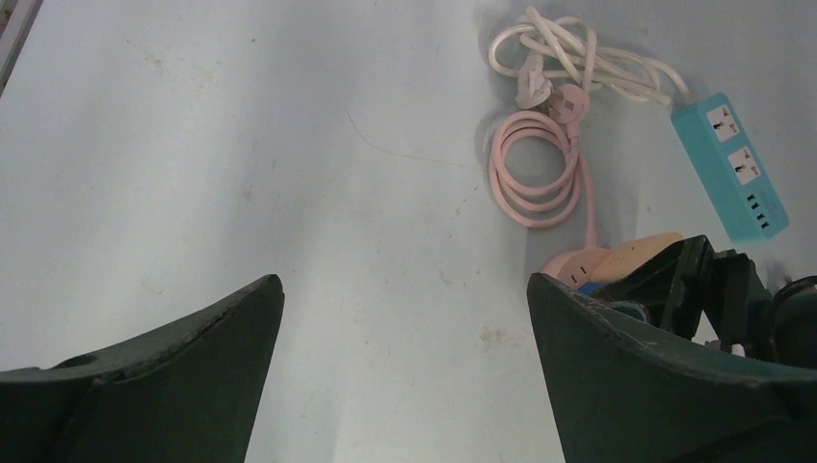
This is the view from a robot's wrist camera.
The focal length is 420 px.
1. If a scanner read the photo column by column starting from the left, which would it reach first: the pink plug @ (572,99) or the teal power strip @ (736,164)?
the pink plug
2. If this photo were flipped top-to-bottom, would the pink plug @ (572,99) be to the left or right of the teal power strip @ (736,164)?
left
